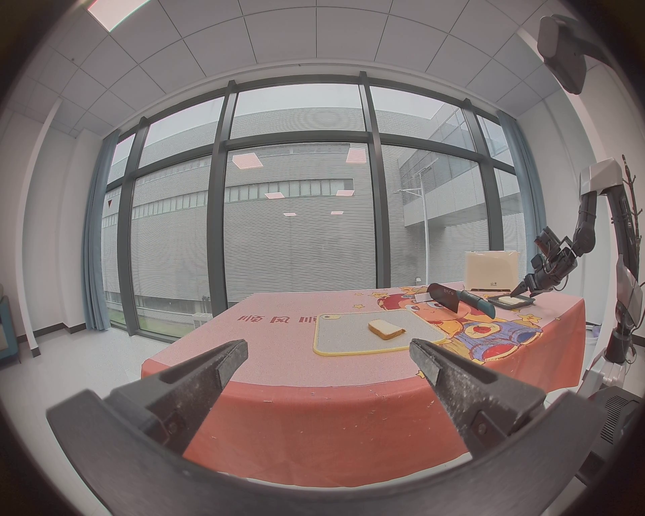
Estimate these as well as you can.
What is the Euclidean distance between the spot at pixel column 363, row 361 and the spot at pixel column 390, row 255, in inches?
Around 54.6 in.
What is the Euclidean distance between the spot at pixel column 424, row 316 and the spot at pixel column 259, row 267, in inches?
Around 55.8 in.
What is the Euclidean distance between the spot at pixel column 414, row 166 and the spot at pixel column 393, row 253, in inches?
Around 36.0 in.
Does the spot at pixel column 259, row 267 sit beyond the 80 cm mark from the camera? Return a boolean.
true
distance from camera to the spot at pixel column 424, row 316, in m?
Close to 0.409 m.
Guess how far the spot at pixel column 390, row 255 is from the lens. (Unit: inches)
Close to 59.6 in.
